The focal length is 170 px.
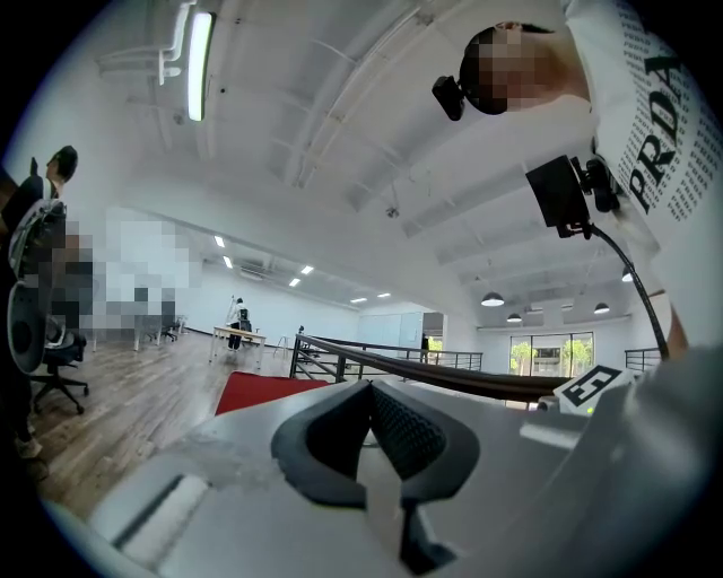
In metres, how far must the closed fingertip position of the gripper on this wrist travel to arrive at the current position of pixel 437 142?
2.58

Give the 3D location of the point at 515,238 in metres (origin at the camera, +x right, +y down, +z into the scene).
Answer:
(3.263, -1.217, 2.850)

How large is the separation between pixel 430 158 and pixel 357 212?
1.60 metres

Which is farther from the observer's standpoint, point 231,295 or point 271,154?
point 231,295

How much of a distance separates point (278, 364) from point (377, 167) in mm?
4820

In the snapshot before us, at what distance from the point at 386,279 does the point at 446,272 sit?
2.36 m

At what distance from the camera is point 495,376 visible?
1.316 ft

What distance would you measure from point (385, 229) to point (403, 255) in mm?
699

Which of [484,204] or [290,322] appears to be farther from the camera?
[290,322]

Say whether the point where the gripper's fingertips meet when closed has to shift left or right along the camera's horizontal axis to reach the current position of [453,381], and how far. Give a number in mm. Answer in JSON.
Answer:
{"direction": "right", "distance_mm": 297}

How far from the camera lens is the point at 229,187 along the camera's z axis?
6.119 feet

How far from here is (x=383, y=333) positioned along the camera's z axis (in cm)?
559.8

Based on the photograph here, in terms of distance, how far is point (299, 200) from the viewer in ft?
8.11

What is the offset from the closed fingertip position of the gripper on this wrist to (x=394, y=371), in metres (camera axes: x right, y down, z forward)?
(0.134, 0.298, 0.624)

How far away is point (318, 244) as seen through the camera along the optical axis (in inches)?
102.13

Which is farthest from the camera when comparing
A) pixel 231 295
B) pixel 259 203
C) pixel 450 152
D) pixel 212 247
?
pixel 231 295

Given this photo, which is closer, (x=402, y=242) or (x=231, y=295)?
(x=402, y=242)

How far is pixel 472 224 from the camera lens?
3010 millimetres

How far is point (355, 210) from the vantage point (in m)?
3.05

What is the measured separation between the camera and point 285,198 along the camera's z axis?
7.655 ft

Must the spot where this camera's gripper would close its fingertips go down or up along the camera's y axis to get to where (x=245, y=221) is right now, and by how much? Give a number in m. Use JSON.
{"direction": "up", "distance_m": 1.081}

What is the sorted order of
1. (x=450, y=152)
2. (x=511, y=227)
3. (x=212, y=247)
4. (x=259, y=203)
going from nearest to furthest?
(x=450, y=152)
(x=259, y=203)
(x=511, y=227)
(x=212, y=247)

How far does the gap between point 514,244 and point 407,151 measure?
2.98 metres

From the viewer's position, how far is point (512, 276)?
384.5cm

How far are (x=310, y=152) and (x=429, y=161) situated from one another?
5.422 feet

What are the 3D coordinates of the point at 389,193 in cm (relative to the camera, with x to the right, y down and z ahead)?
(43.5, -173.9, 264.2)

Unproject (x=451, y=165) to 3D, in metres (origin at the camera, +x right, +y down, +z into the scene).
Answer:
(1.264, -1.881, 1.952)
